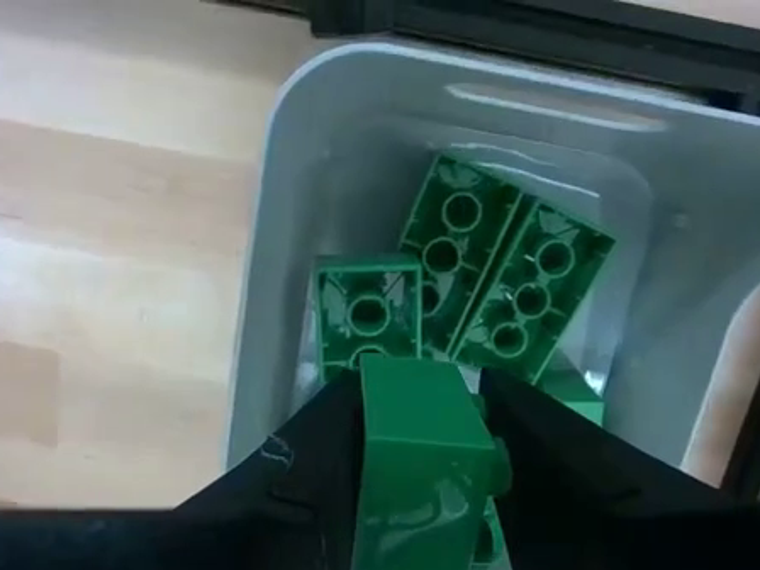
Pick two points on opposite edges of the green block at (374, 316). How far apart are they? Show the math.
Real span ≈ 3.1 cm
Opposite edges: (317, 320), (420, 314)
Span in pixels = √((420 − 317)² + (320 − 314)²) = 103 px
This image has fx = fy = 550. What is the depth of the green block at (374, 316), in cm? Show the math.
Distance from the camera = focal length × real span ÷ span in pixels = 550 × 3.1 ÷ 103 = 16.6 cm
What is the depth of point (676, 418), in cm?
18.0
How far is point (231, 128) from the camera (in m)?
0.20
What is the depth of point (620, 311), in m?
0.21
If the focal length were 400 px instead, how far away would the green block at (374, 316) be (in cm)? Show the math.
Distance from the camera = focal length × real span ÷ span in pixels = 400 × 3.1 ÷ 103 = 12.0 cm
